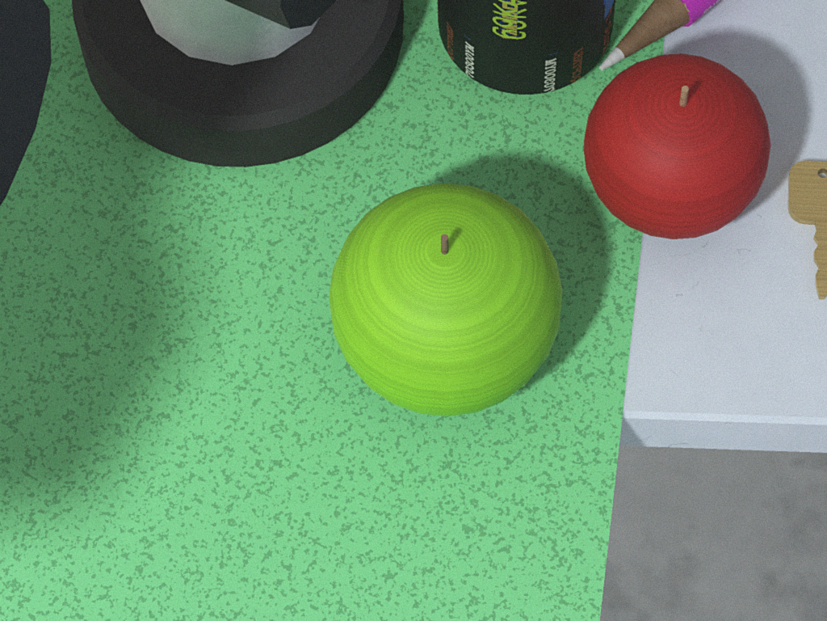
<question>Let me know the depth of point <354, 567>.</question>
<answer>~0.899m</answer>
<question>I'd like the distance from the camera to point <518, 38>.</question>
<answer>~0.935m</answer>
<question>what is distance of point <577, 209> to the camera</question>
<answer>~0.957m</answer>
